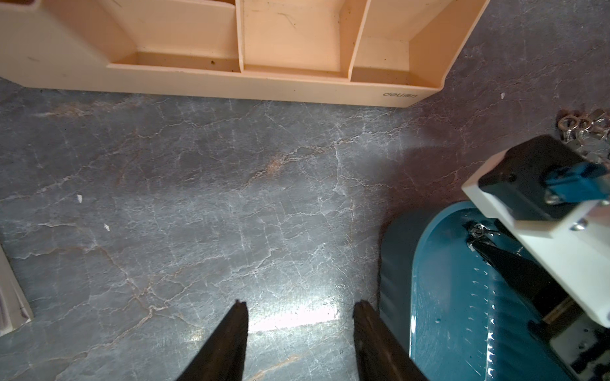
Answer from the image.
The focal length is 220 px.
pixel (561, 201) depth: 0.11 m
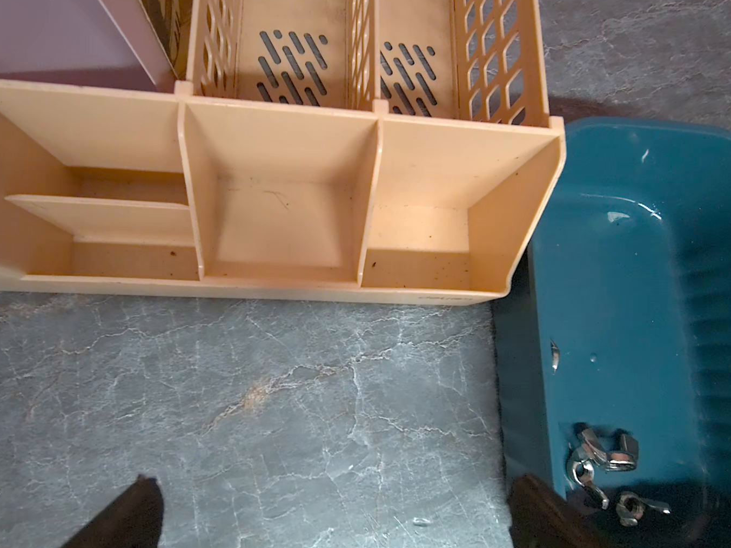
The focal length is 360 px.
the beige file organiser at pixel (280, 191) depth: 0.20 m
